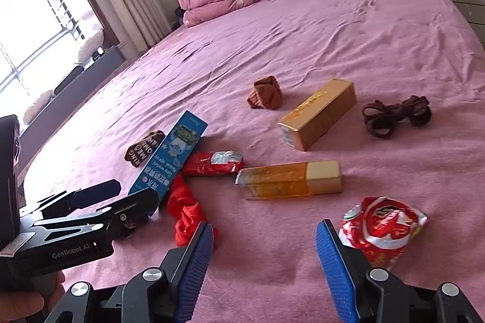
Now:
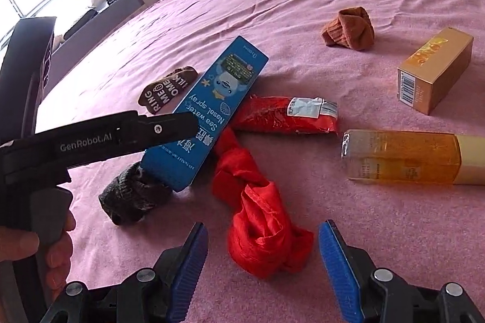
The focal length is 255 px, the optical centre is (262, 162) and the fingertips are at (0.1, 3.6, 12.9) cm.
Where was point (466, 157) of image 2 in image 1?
[310, 176]
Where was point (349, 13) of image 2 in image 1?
[261, 83]
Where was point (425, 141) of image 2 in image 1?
[285, 169]
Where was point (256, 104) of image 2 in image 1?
[195, 158]
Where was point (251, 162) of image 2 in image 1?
[189, 193]
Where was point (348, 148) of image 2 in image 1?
[238, 180]
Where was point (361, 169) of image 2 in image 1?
[248, 191]
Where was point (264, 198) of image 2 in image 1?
[192, 212]
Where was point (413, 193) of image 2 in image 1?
[282, 202]
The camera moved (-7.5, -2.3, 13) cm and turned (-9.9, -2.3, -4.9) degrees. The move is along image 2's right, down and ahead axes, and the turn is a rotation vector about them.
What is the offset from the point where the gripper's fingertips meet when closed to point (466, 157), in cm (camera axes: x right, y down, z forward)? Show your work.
Match in image 1: (310, 176)
Lens distortion: too large to triangulate
Depth ≈ 13.0 cm
Right of the camera ≈ 13.6 cm
Down from the camera ≈ -0.3 cm
Offset = (right, down, depth) - fingertips = (13.6, -0.3, 13.0) - (0.1, 3.6, 12.9) = (13.5, -3.9, 0.1) cm
Between the fingers? no
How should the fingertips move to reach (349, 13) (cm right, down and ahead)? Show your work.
Match in image 1: (261, 83)
Lens distortion: too large to triangulate
Depth ≈ 25.3 cm
Right of the camera ≈ 10.3 cm
Down from the camera ≈ -17.8 cm
Offset = (right, down, depth) - fingertips = (10.3, -17.8, 25.3) - (0.1, 3.6, 12.9) = (10.2, -21.4, 12.4) cm
Between the fingers? no
